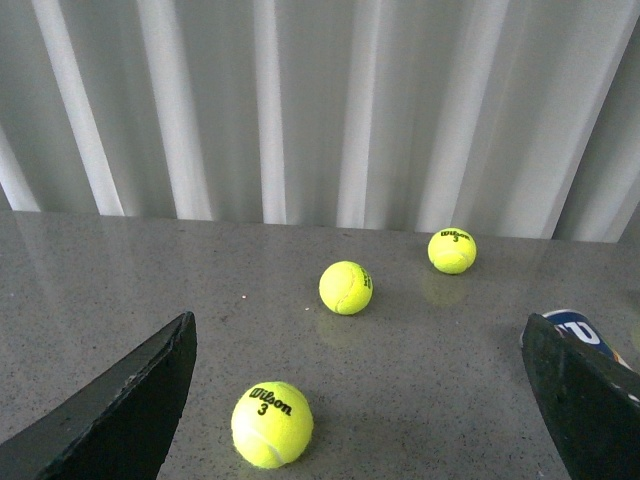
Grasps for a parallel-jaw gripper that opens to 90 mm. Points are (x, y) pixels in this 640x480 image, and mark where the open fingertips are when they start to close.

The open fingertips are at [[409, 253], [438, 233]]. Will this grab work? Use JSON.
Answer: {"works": false, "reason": "slips"}

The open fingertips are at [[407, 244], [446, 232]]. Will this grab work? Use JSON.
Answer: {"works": false, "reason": "misses"}

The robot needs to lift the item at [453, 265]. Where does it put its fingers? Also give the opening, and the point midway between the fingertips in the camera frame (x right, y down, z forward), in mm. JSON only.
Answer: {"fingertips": [[423, 245], [479, 262]], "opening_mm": 83, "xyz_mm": [193, 12, 588]}

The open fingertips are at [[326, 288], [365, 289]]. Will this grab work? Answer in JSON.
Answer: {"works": false, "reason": "too_narrow"}

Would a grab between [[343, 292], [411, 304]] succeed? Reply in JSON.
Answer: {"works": false, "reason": "finger_hits_object"}

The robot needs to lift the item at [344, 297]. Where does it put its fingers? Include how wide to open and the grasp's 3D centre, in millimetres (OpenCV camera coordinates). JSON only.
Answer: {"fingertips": [[312, 286], [380, 295]], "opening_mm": 85, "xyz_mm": [32, 56, 497]}

